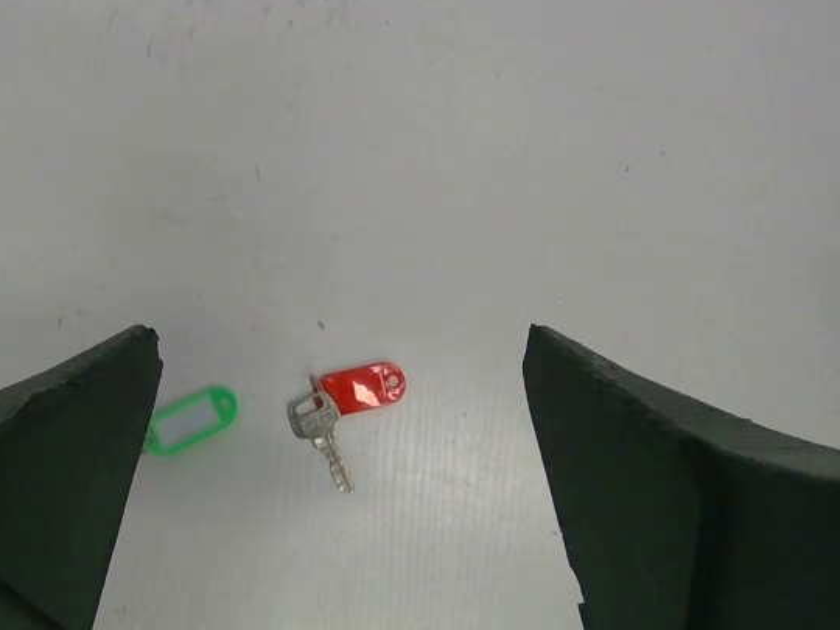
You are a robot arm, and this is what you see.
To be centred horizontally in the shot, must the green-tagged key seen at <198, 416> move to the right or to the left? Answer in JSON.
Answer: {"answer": "right"}
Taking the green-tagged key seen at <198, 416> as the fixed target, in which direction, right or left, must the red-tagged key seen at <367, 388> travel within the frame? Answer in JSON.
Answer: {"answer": "left"}
